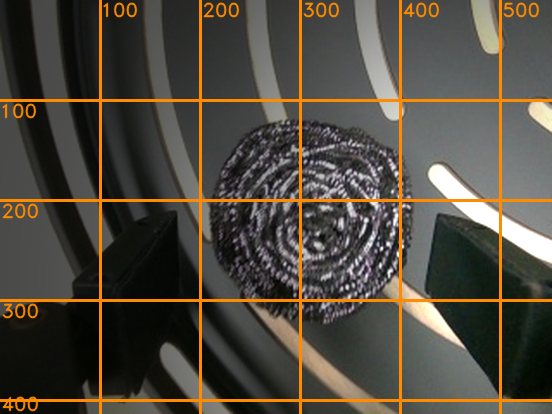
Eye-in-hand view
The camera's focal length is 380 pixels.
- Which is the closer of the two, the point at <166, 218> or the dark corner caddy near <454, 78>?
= point at <166, 218>
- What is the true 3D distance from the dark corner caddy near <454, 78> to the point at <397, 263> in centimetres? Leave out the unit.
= 7.5
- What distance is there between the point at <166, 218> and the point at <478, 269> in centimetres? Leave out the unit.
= 7.3
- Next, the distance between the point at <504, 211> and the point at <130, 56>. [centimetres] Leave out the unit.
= 15.1
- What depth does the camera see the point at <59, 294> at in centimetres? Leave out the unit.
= 14.9
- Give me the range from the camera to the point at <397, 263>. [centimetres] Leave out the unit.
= 10.7
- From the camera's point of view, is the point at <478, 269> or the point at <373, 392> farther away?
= point at <373, 392>
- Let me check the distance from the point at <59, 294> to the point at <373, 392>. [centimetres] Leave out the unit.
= 12.9
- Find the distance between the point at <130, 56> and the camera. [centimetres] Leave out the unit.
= 14.4
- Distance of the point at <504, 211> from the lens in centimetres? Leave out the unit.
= 13.6
